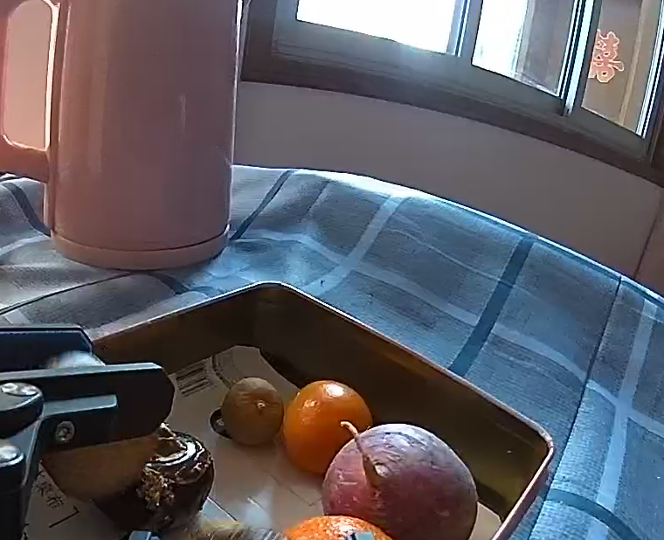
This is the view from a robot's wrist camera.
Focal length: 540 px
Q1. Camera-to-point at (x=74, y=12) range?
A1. 29.7cm.

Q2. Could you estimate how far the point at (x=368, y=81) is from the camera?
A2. 122.7cm.

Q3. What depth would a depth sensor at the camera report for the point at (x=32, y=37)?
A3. 33.4cm.

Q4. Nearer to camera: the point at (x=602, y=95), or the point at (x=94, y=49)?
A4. The point at (x=94, y=49).

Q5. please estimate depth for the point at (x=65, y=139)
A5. 32.9cm.

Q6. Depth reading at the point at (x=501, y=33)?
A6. 147.4cm.

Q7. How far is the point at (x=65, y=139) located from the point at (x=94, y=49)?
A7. 6.7cm.

